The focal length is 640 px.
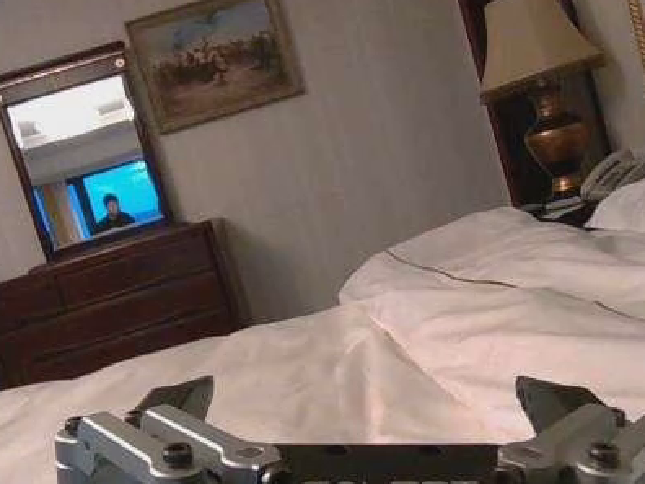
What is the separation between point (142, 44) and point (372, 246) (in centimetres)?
162.5

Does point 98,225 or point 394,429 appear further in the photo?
point 98,225

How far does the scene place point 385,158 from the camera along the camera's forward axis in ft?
11.429

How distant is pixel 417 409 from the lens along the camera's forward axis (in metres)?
0.718

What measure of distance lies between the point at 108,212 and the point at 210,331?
0.932 meters

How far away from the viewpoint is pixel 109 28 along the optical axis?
3.356m

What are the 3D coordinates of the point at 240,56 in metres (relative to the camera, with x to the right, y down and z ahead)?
(-0.437, -0.989, 3.405)

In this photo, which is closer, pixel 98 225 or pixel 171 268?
pixel 171 268

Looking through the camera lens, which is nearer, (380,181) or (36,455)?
(36,455)

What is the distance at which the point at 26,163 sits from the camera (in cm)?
333.9

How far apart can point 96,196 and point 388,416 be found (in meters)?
2.973

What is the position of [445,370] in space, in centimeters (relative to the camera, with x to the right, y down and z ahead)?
(13.5, 14.1, 69.7)

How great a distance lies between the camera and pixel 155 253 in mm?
2935

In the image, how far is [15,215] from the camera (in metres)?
3.385

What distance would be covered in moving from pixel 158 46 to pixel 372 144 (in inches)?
48.94

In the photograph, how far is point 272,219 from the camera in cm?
347.2

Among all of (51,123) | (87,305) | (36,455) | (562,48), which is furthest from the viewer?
(51,123)

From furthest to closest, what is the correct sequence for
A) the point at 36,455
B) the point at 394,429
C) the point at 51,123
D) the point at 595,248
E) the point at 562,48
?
the point at 51,123, the point at 562,48, the point at 36,455, the point at 595,248, the point at 394,429

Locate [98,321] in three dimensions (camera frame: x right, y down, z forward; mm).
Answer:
(-1026, 367, 2941)

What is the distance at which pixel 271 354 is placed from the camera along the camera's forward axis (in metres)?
1.175

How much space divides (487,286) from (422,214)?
2.710 m

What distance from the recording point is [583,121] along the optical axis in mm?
2293

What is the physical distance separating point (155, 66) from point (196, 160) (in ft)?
1.764
